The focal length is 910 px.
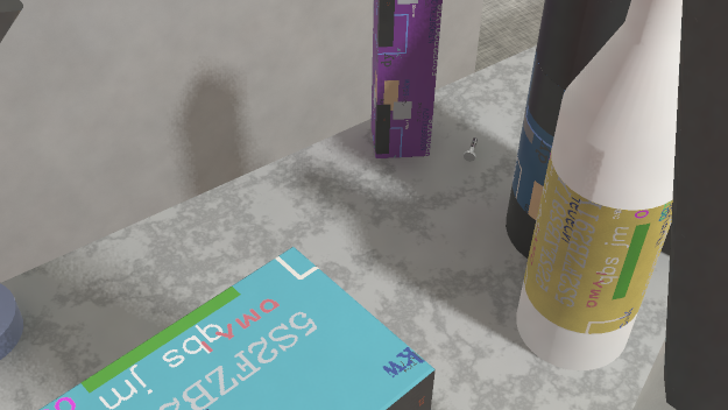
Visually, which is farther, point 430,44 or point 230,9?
point 230,9

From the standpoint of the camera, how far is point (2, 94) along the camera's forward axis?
0.779 metres

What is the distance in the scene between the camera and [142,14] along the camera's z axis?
2.660ft

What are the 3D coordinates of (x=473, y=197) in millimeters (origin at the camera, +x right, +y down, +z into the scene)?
(84, -6, 694)

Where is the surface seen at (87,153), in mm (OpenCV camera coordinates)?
(-258, -49, 868)

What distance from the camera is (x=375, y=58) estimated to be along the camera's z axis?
2.208 ft

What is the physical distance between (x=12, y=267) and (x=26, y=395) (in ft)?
1.177

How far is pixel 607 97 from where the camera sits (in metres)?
0.449

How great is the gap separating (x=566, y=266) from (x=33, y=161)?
1.728 ft

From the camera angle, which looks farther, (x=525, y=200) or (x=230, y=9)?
(x=230, y=9)

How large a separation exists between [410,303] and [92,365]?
0.689 feet

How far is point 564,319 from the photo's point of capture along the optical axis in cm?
55.3

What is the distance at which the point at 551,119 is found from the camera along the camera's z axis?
561mm

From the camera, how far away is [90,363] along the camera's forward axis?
586 mm

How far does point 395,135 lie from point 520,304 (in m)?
0.180

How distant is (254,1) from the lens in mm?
874
